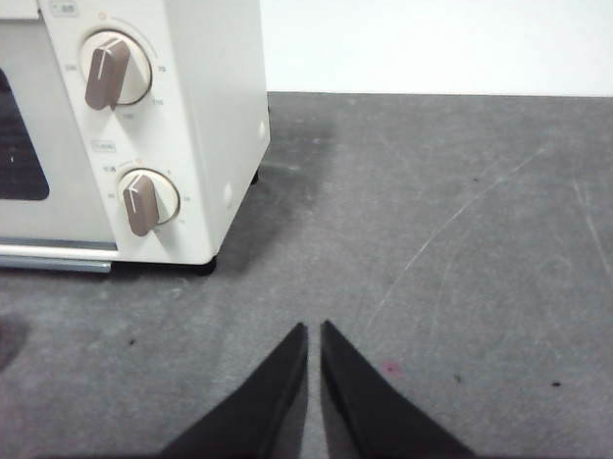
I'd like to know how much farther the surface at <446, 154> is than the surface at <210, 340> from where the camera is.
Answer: approx. 219 millimetres
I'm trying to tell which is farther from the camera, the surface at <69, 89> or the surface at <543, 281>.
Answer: the surface at <543, 281>
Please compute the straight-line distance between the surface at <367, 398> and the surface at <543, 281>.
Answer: approx. 279 millimetres
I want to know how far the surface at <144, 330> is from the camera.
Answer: approx. 283 millimetres
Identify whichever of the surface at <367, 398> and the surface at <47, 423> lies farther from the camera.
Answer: the surface at <47, 423>
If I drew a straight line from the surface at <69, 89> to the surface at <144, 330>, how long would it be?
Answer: approx. 147 millimetres
